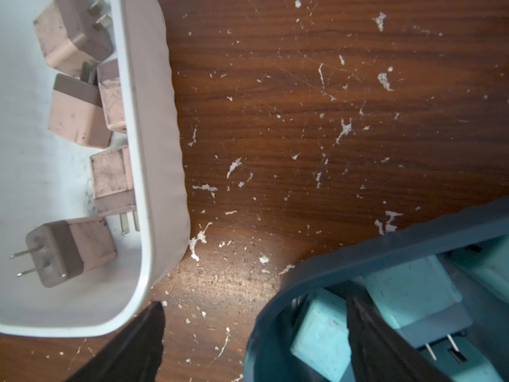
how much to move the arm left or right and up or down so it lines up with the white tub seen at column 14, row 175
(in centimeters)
20.1 left, 1.8 up
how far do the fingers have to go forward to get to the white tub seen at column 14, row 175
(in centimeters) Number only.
10.5
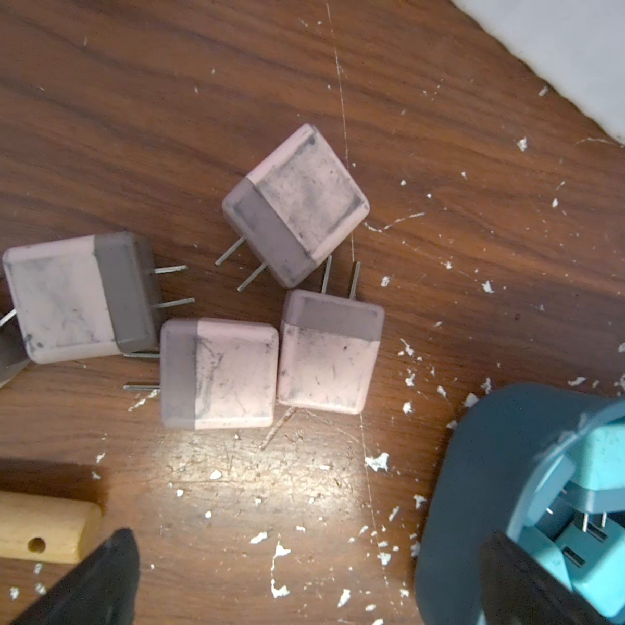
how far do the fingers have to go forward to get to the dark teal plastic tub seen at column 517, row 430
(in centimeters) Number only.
4.9
